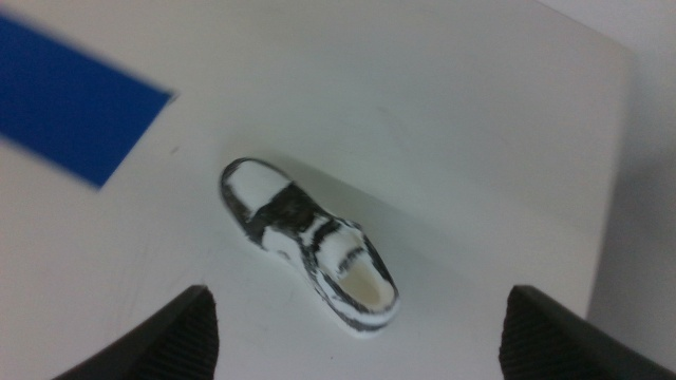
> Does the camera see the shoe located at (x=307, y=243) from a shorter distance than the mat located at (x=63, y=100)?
Yep.
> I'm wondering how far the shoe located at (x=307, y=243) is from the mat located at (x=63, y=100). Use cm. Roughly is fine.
23 cm.
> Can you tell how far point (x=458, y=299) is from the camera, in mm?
379 mm.
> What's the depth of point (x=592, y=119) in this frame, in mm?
471 mm.
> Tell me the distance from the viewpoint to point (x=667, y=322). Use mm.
493 mm.
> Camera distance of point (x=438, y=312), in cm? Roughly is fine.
37 cm.
